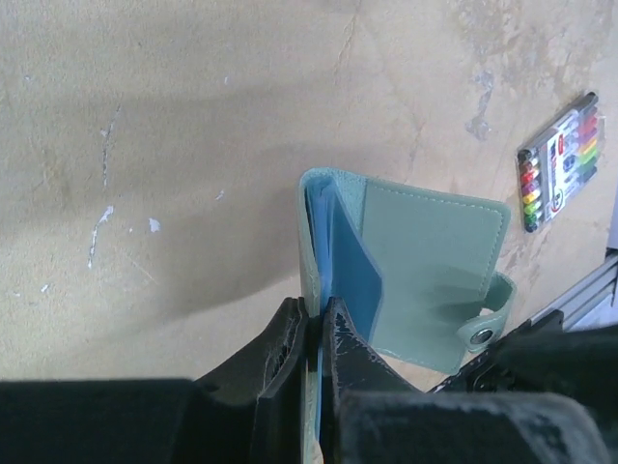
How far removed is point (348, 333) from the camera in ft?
0.337

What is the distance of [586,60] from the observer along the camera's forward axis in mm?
423

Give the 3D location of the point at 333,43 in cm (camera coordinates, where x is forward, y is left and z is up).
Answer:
(24.3, -1.5, 11.1)

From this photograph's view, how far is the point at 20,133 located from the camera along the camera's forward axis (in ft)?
0.566

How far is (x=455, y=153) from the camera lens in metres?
0.332

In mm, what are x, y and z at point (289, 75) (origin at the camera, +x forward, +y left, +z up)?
(232, 11, 87)

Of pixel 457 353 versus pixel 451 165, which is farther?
pixel 451 165

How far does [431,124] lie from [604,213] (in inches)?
16.35

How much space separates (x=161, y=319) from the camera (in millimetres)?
224

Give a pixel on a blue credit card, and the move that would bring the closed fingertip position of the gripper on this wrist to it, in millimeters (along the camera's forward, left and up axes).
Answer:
[349, 266], offset (25, -14, 12)

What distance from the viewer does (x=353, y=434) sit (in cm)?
3.0

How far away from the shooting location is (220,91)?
21.3 centimetres

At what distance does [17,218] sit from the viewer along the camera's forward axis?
0.179 meters

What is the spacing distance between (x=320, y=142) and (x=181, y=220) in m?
0.095

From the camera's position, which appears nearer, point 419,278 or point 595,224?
point 419,278

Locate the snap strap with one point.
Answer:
(484, 333)

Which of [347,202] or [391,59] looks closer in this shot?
[347,202]

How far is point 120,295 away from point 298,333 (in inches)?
5.47

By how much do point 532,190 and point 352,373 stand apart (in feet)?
1.288
